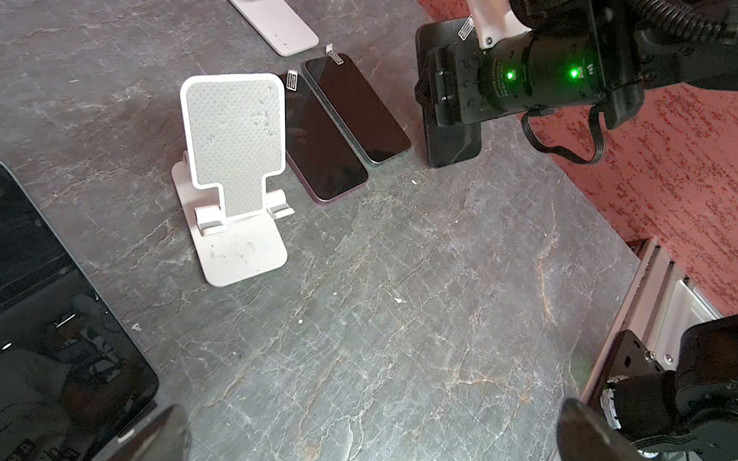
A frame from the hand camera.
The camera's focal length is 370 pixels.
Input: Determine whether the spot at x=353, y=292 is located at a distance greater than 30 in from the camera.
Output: No.
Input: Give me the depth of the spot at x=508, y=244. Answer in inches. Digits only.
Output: 17.6
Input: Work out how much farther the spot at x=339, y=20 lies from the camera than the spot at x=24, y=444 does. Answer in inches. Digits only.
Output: 13.2
